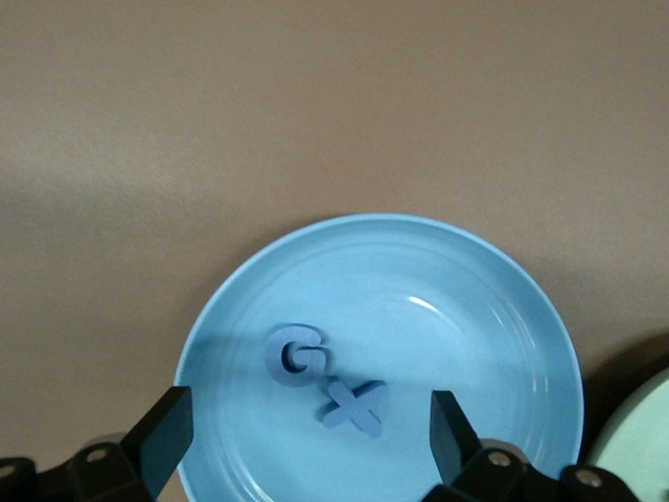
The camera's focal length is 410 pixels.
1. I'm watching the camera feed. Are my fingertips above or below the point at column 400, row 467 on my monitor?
above
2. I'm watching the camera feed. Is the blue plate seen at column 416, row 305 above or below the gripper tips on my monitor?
above
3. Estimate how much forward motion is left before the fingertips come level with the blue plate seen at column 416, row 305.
5 centimetres
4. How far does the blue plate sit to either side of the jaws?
5 centimetres right
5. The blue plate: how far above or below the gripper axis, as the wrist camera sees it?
3 centimetres up
